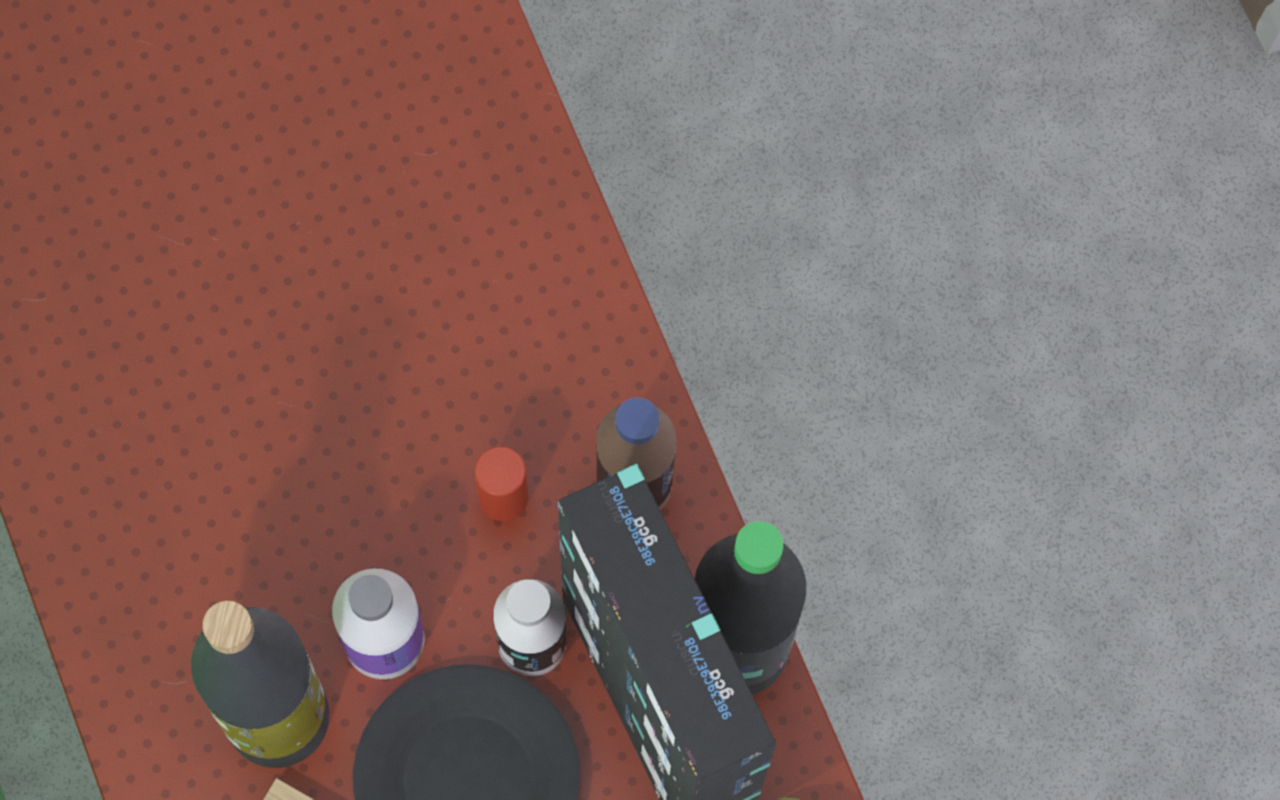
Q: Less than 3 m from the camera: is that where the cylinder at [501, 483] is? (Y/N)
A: Y
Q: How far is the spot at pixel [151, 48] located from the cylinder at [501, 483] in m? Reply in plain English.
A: About 0.47 m.
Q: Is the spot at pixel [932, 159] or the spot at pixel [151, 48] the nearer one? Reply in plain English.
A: That would be the spot at pixel [151, 48].
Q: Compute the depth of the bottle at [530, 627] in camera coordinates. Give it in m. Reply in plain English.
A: It's about 2.01 m away.
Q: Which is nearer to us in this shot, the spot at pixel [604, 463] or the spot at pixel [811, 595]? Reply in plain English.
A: Should be the spot at pixel [604, 463].
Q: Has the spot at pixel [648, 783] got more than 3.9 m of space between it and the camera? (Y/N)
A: N
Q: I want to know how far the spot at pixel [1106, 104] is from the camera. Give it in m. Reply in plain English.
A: 3.28 m from the camera.
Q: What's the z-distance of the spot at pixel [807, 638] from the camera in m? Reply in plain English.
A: It's roughly 3.09 m from the lens.
